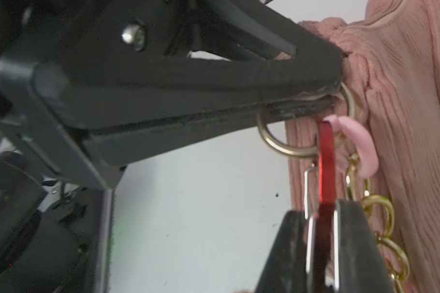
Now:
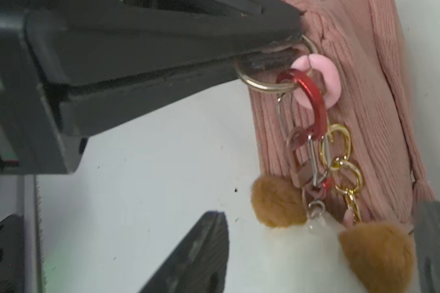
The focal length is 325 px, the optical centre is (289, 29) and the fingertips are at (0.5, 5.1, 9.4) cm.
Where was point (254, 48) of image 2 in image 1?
[280, 98]
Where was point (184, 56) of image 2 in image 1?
[201, 105]
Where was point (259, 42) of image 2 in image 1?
[287, 92]
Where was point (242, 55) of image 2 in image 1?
[267, 104]
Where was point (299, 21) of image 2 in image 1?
[340, 65]
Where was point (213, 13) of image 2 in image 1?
[242, 55]
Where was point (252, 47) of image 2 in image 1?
[278, 97]
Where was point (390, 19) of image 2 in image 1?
out of view
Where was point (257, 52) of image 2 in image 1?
[286, 101]
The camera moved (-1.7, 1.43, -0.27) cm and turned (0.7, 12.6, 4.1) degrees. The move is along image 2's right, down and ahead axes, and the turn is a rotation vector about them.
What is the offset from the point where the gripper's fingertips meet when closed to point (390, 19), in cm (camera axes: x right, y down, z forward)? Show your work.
Match in image 1: out of view, so can't triangulate
Depth ≈ 23.0 cm
Right of the camera = (x - centre x) × depth / focal length = (390 - 289) × 23.0 / 325 = 7.1 cm
Down from the camera = (y - centre y) × depth / focal length = (19 - 29) × 23.0 / 325 = -0.7 cm
Offset = (right, down, depth) - fingertips = (7.1, -0.7, 23.0) - (0.5, 5.1, 9.4) = (6.6, -5.8, 13.6) cm
Between the fingers? no
